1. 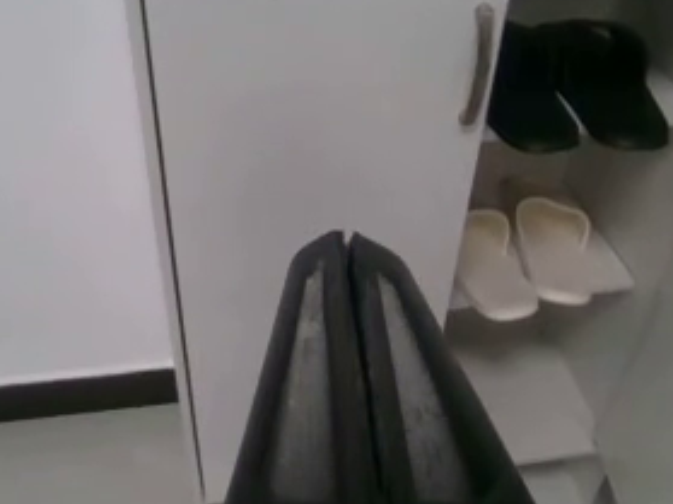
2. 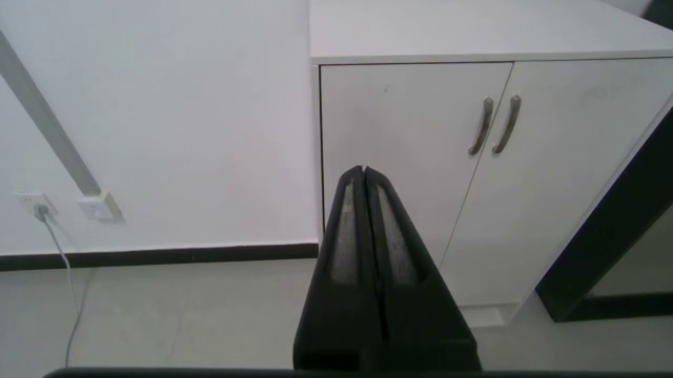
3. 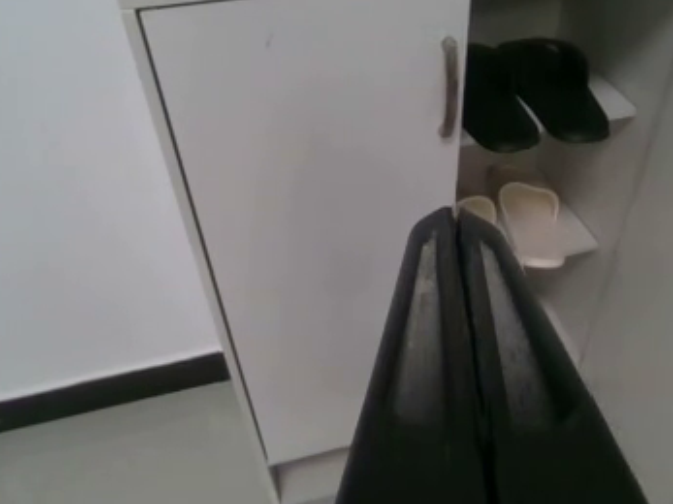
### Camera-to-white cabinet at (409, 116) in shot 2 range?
about 47 centimetres

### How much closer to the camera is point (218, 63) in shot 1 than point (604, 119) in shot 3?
13 centimetres

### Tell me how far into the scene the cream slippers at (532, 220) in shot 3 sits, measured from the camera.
about 85 centimetres

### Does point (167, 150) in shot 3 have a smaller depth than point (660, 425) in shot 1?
yes

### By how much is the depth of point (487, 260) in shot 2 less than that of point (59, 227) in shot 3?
14 centimetres

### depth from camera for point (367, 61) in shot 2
about 41 centimetres

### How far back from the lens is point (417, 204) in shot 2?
about 59 centimetres

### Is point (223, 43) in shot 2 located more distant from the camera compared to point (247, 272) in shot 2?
no

